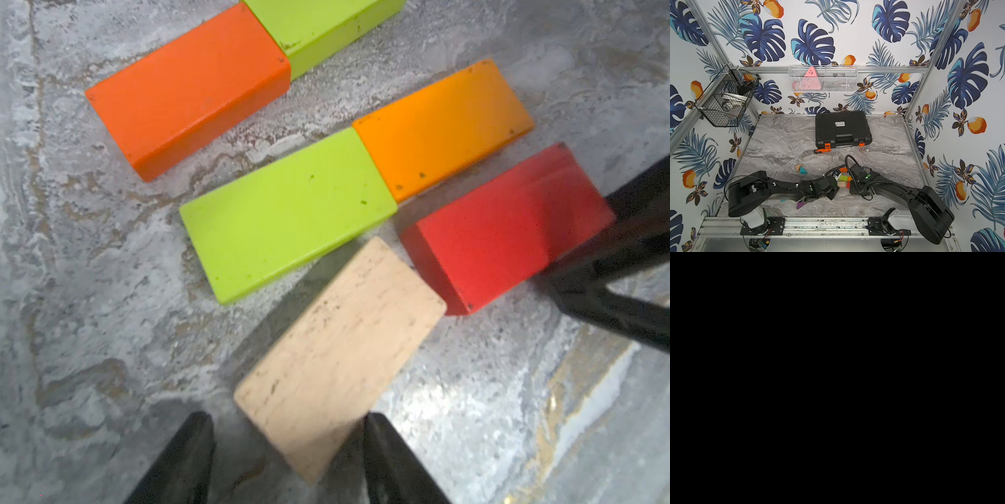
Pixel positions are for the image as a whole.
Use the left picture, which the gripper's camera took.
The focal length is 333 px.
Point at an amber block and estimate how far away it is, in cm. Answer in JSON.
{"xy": [444, 126], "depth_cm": 10.0}
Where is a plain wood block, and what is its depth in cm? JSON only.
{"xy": [339, 355], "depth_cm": 8.4}
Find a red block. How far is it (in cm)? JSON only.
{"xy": [506, 226], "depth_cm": 9.1}
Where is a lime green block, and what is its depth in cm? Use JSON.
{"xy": [285, 209], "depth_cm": 9.1}
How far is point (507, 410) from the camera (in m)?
0.096
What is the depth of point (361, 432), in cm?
9.1
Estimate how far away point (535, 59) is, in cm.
11.8
